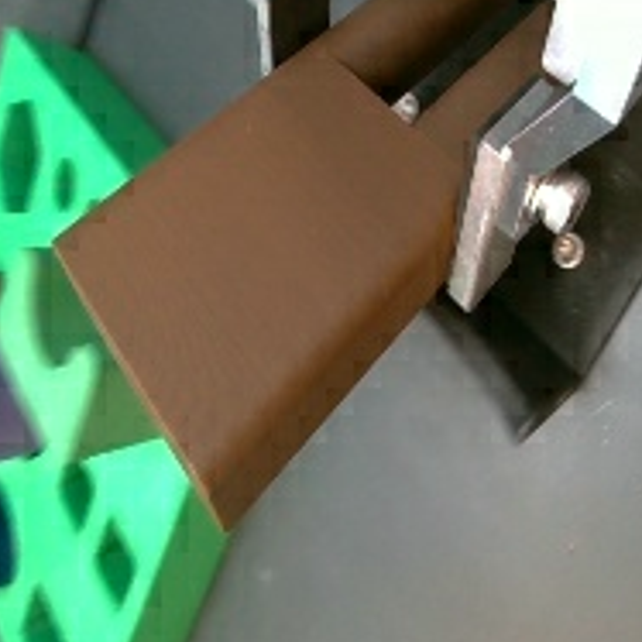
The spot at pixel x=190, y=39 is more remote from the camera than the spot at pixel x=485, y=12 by 118 mm.
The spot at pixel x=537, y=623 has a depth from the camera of 199 mm.
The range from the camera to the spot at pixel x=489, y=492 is 208 mm.
